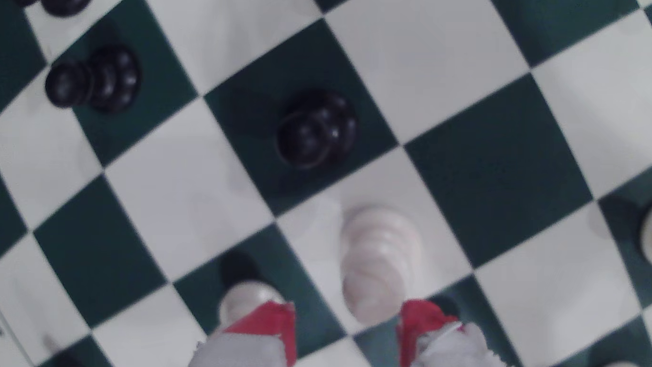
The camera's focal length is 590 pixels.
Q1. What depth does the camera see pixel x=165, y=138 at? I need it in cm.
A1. About 15.3 cm from the camera.

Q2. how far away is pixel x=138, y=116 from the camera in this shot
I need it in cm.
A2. Roughly 15.3 cm.

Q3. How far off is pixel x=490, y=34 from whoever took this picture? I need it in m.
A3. Maybe 0.135 m.

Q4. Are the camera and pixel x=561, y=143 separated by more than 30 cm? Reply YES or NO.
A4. NO

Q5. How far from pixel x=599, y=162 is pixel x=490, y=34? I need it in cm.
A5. My estimate is 4.3 cm.

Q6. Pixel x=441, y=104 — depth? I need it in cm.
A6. Around 14.0 cm.

